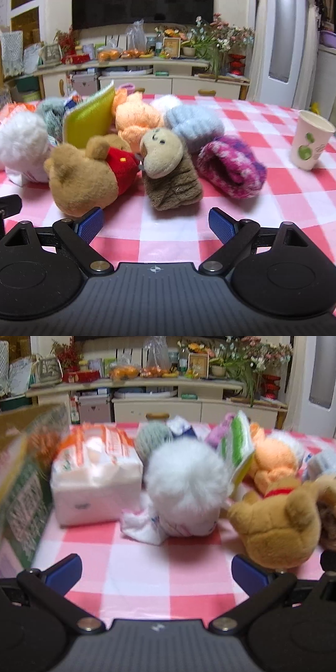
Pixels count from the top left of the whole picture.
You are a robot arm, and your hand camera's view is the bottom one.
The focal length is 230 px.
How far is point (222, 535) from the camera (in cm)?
23.0
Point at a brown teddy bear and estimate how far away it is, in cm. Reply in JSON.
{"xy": [276, 524], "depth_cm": 17.3}
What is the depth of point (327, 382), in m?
1.025
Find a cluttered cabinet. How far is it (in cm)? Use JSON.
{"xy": [135, 388], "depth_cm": 132.7}
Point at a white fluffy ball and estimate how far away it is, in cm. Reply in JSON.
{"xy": [187, 484], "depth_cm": 17.1}
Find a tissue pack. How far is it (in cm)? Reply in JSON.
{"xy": [96, 478], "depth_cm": 21.0}
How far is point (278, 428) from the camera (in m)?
1.390
